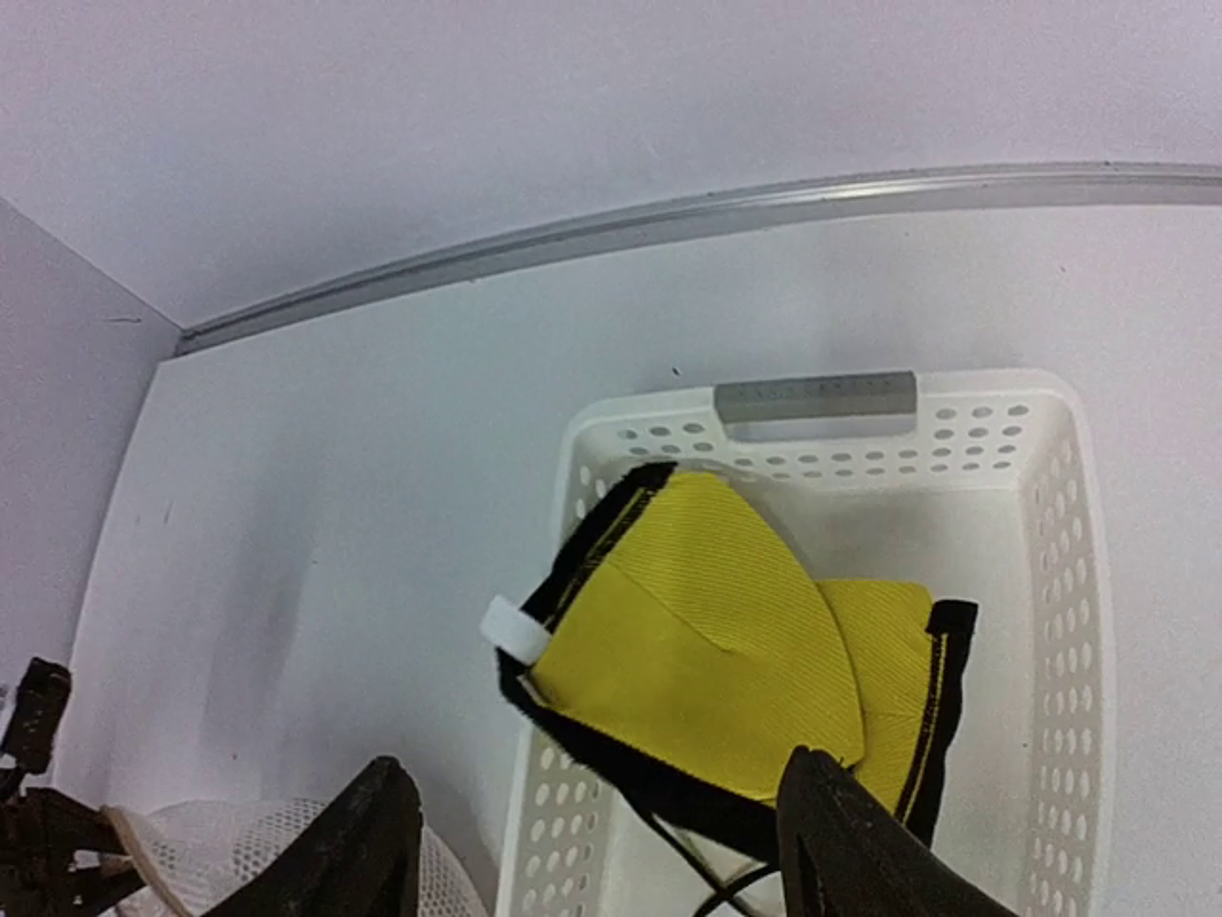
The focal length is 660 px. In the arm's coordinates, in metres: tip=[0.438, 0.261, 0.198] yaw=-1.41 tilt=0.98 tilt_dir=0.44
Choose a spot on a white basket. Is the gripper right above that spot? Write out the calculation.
White basket: pixel (974, 505)
Where the gripper would land: (759, 769)
Error right in the image ≈ 0.105 m
Error up in the image ≈ 0.104 m
Image right, in the arm's axes = (cos(yaw), sin(yaw)) = (cos(-1.41), sin(-1.41)) = (0.160, -0.987)
Image up, in the arm's axes = (-sin(yaw), cos(yaw)) = (0.987, 0.160)
Move = error right * image right + error up * image up = 0.105 * (0.160, -0.987) + 0.104 * (0.987, 0.160) = (0.119, -0.087) m
New position = tip + move = (0.438, 0.261) + (0.119, -0.087) = (0.557, 0.174) m
Length of the move = sqrt(0.119^2 + (-0.087)^2) = 0.147 m
Lined up (within 0.02 m)? 0.147 >= 0.02, so no
